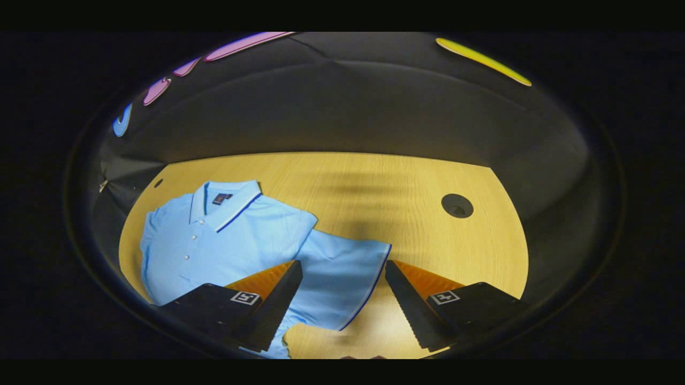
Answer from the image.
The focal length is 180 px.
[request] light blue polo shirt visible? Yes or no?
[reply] Yes.
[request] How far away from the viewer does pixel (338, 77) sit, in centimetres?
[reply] Pixel (338, 77) sits about 18.0 cm away.
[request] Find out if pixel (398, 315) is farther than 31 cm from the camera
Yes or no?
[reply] No.
